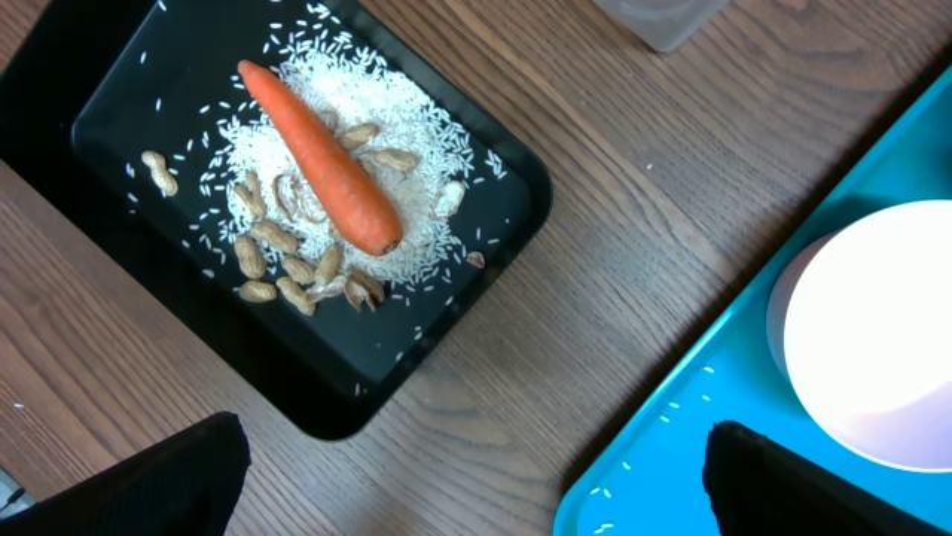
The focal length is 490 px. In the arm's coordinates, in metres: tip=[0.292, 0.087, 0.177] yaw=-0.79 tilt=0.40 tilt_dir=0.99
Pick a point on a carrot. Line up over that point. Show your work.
Carrot: at (362, 213)
Where the gripper would land: (504, 308)
Error right in the picture ≈ -0.070 m
Error up in the picture ≈ 0.052 m
Picture right, in the arm's axes = (cos(yaw), sin(yaw)) = (cos(-0.79), sin(-0.79)) = (0.704, -0.710)
Picture up, in the arm's axes = (-sin(yaw), cos(yaw)) = (0.710, 0.704)
Move = error right * picture right + error up * picture up = -0.070 * (0.704, -0.710) + 0.052 * (0.710, 0.704) = (-0.012, 0.086) m
New position = tip + move = (0.292, 0.087) + (-0.012, 0.086) = (0.280, 0.173) m
Distance to move = sqrt((-0.012)^2 + 0.086^2) = 0.087 m
Lined up before moving (within 0.02 m)? 0.087 >= 0.02, so no
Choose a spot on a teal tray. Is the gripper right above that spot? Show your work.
Teal tray: at (635, 496)
Where the gripper would land: (504, 308)
Error right in the picture ≈ 0.077 m
Error up in the picture ≈ -0.107 m
Picture right, in the arm's axes = (cos(yaw), sin(yaw)) = (cos(-0.79), sin(-0.79)) = (0.704, -0.710)
Picture up, in the arm's axes = (-sin(yaw), cos(yaw)) = (0.710, 0.704)
Move = error right * picture right + error up * picture up = 0.077 * (0.704, -0.710) + (-0.107) * (0.710, 0.704) = (-0.022, -0.130) m
New position = tip + move = (0.292, 0.087) + (-0.022, -0.130) = (0.270, -0.043) m
Distance to move = sqrt((-0.022)^2 + (-0.130)^2) = 0.132 m
Lined up (within 0.02 m)? 0.132 >= 0.02, so no
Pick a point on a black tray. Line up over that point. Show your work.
Black tray: at (81, 121)
Where the gripper would land: (504, 308)
Error right in the picture ≈ -0.264 m
Error up in the picture ≈ 0.111 m
Picture right, in the arm's axes = (cos(yaw), sin(yaw)) = (cos(-0.79), sin(-0.79)) = (0.704, -0.710)
Picture up, in the arm's axes = (-sin(yaw), cos(yaw)) = (0.710, 0.704)
Move = error right * picture right + error up * picture up = -0.264 * (0.704, -0.710) + 0.111 * (0.710, 0.704) = (-0.107, 0.266) m
New position = tip + move = (0.292, 0.087) + (-0.107, 0.266) = (0.185, 0.353) m
Distance to move = sqrt((-0.107)^2 + 0.266^2) = 0.287 m
Lined up before moving (within 0.02 m)? 0.287 >= 0.02, so no
